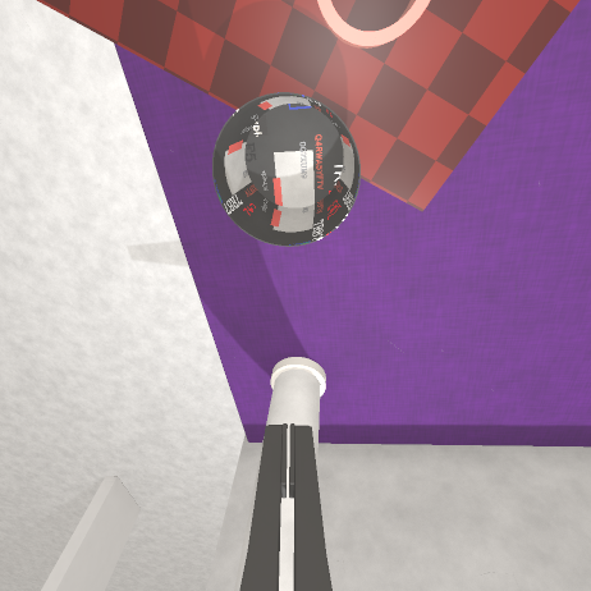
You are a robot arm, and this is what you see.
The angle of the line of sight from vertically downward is 33°.
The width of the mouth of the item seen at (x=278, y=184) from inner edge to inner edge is 136mm.
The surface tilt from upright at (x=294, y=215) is 12°.
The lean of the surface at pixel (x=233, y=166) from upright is 11°.
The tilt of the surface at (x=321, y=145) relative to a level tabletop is 0°.
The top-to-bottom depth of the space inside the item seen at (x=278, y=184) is 78mm.
